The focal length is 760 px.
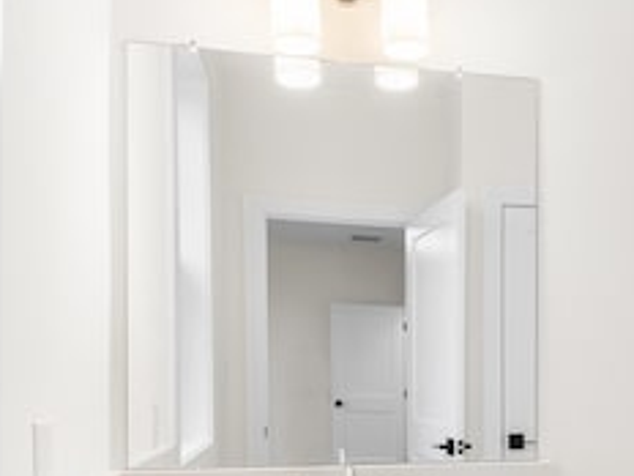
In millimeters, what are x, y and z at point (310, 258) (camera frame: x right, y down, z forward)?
(-4, 54, 1776)

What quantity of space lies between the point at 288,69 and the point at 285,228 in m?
0.35

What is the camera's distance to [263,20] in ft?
6.03

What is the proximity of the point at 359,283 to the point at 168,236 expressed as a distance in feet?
1.39

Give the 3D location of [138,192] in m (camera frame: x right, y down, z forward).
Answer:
(-0.36, -0.08, 1.77)

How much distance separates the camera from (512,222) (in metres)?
1.76

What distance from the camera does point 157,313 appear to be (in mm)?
1724

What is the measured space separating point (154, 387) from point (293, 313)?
13.3 inches

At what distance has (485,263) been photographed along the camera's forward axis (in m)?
1.74

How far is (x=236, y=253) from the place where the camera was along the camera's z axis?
1.76m

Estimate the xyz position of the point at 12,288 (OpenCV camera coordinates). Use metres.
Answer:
(-0.41, 0.08, 1.16)

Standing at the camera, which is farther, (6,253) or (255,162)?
(255,162)

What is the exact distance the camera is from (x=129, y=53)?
181 cm

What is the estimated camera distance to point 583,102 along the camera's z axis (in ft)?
5.91

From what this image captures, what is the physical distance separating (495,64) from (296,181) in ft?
1.77

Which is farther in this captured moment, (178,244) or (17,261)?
(178,244)

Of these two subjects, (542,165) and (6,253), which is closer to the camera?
(6,253)

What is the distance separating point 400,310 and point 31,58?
86cm

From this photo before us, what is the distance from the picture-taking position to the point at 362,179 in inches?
70.6

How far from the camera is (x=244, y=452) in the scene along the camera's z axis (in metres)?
1.68

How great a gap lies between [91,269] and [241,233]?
1.09 ft
